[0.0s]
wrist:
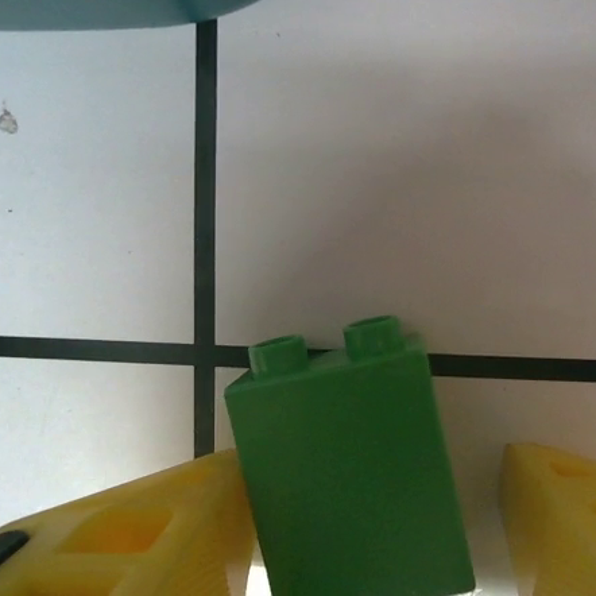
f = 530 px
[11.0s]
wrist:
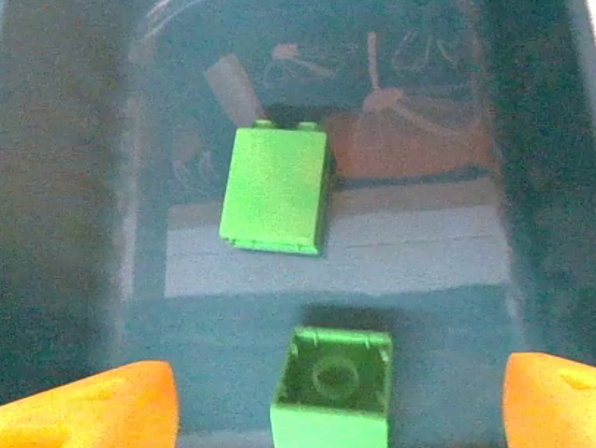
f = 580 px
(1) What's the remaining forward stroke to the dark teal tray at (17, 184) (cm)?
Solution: about 7.9 centimetres
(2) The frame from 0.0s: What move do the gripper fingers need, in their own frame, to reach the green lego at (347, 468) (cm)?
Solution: left by 0.5 centimetres, up by 1.2 centimetres, back by 1.0 centimetres
